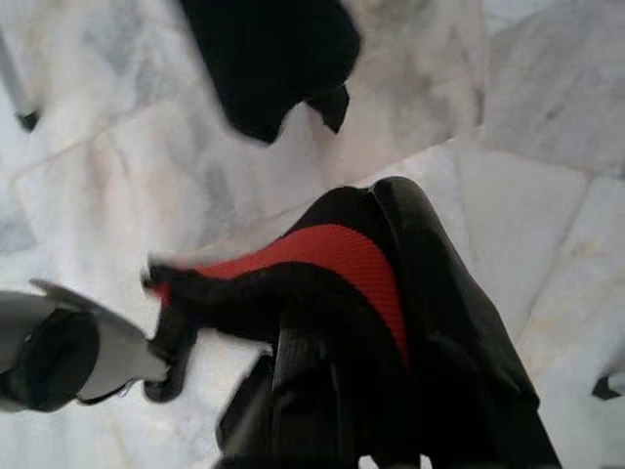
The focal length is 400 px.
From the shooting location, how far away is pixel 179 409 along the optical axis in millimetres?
673

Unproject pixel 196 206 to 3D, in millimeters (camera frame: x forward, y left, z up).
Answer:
(689, 203, 38)

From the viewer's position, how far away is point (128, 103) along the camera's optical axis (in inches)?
27.95

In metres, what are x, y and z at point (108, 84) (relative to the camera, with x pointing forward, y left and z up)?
(0.715, 0.371, 0.261)

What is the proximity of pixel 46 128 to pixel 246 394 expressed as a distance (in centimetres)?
79.4

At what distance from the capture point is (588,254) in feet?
2.15

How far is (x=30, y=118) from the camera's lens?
0.70 metres

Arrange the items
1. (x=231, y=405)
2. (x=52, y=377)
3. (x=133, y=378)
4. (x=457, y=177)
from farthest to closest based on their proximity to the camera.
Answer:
(x=457, y=177), (x=133, y=378), (x=52, y=377), (x=231, y=405)

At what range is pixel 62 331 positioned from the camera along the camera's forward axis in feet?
1.07

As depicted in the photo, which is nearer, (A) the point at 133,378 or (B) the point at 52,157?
(A) the point at 133,378

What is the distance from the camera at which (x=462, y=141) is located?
0.68 m

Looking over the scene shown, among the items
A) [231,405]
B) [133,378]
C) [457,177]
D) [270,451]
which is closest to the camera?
[270,451]

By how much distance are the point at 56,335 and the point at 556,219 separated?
2.332ft

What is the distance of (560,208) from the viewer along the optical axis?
66.1 cm

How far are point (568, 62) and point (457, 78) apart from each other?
0.19m

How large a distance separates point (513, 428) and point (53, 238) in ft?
2.63

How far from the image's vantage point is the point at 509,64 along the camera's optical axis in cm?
68.2

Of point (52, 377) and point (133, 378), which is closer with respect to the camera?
point (52, 377)

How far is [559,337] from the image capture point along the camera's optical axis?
0.65 metres

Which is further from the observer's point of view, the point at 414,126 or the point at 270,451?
the point at 414,126

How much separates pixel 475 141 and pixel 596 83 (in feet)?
0.75

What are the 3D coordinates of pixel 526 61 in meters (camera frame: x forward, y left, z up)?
(0.682, -0.369, 0.289)

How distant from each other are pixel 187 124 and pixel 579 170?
0.68 meters
